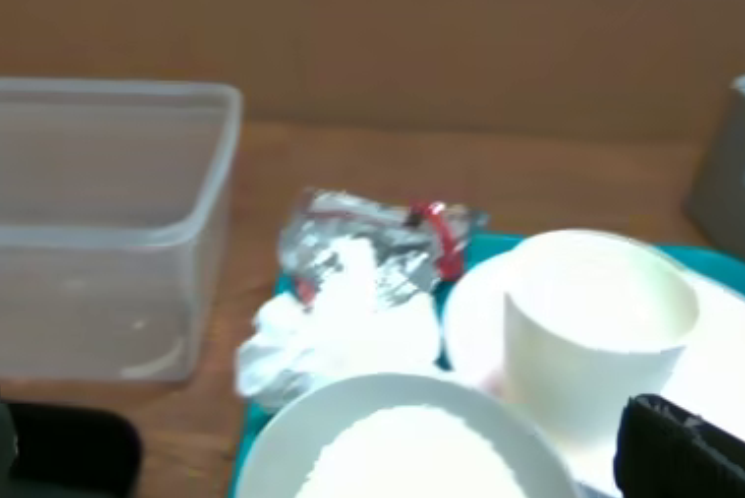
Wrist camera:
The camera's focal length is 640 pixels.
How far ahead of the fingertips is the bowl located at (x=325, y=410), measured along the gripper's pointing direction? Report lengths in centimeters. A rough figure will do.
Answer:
13 centimeters
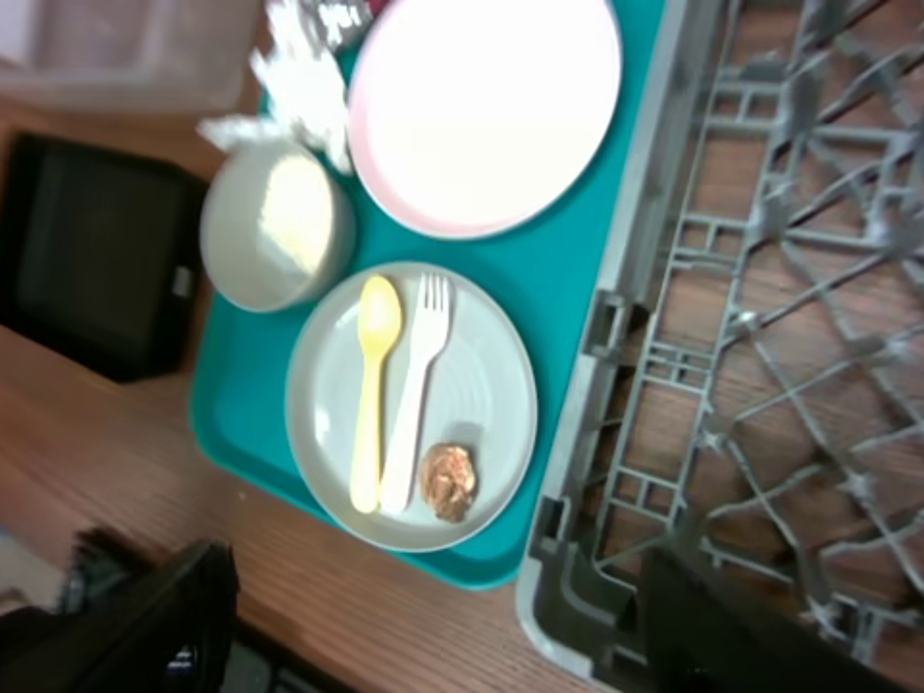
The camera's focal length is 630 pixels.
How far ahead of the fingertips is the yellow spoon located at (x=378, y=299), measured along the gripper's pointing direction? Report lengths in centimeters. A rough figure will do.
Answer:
33 centimeters
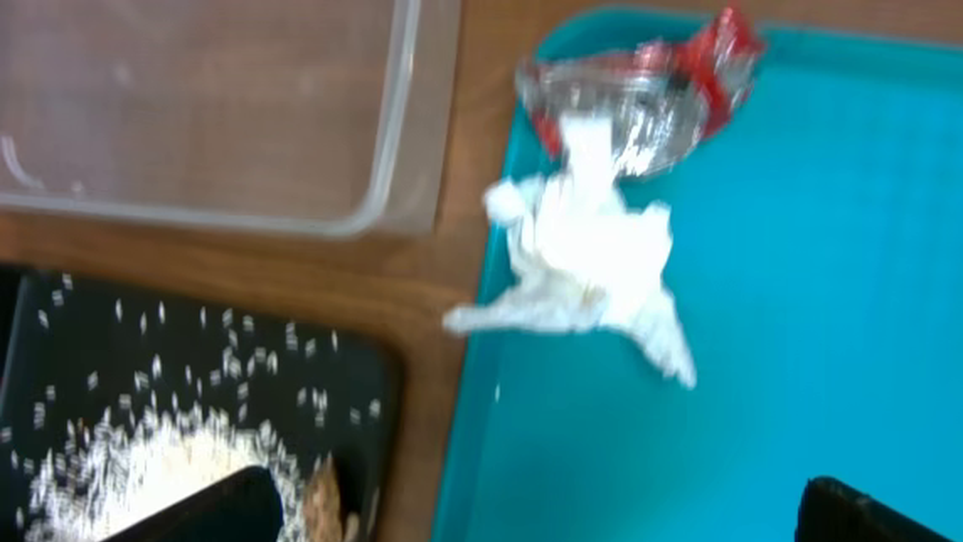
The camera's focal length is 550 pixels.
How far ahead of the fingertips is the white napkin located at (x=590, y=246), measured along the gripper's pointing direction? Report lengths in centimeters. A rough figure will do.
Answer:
17 centimeters
